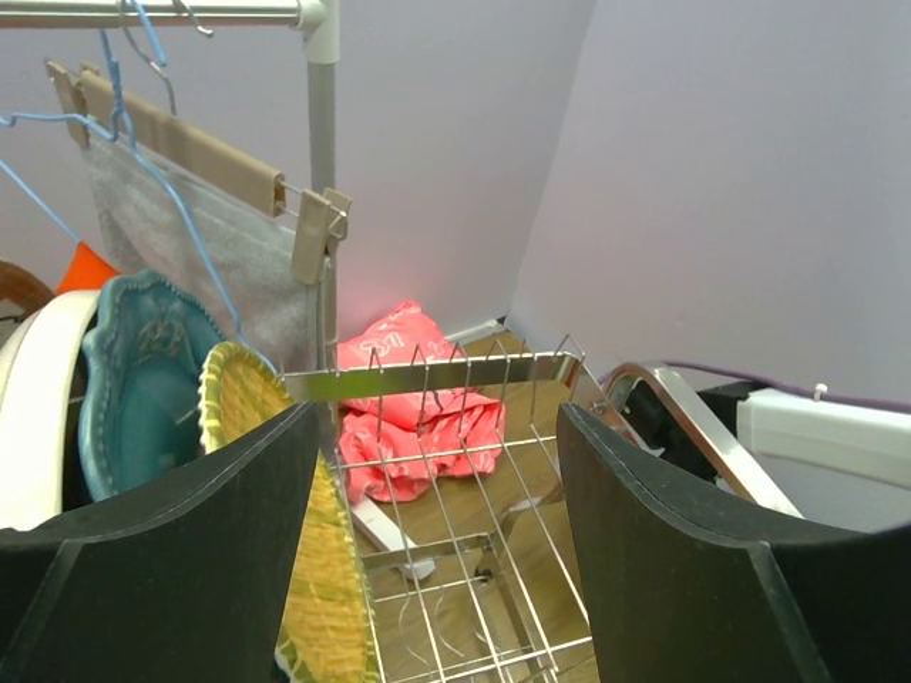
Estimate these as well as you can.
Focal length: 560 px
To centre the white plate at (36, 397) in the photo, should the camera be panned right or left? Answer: left
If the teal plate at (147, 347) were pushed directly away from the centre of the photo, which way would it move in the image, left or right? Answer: left
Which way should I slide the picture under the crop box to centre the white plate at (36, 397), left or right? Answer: right
